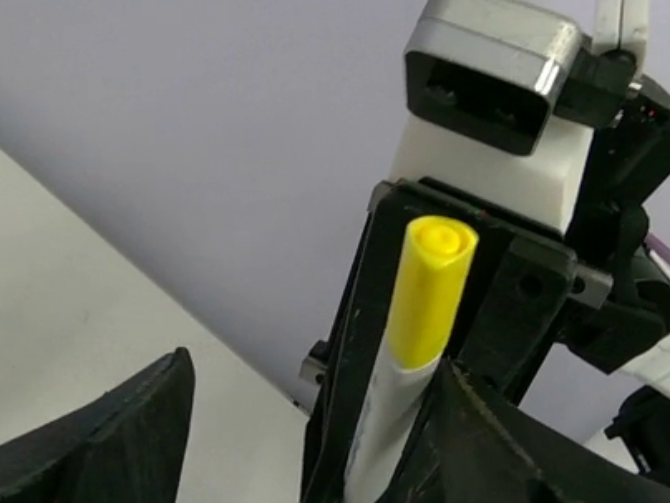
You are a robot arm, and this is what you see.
- Say how far the tool tip is from the yellow cap at <438, 243>.
- ~5.2 centimetres
